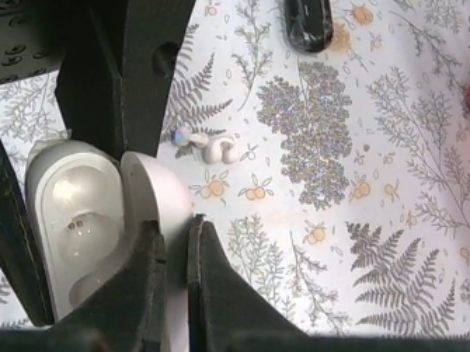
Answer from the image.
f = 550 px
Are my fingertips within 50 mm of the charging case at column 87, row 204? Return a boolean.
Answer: True
